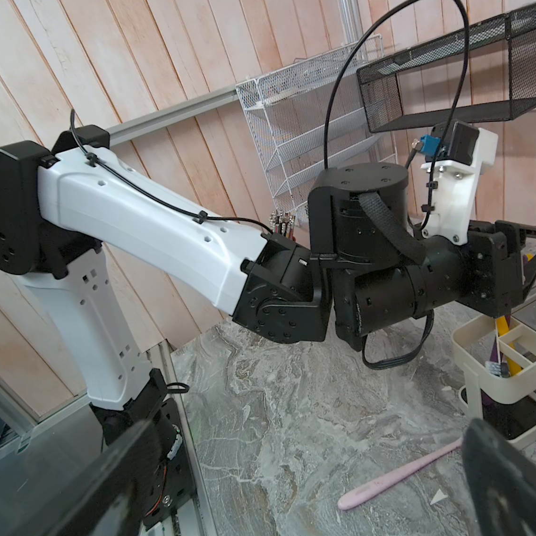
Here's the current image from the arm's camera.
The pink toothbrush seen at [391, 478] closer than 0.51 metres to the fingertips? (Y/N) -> Y
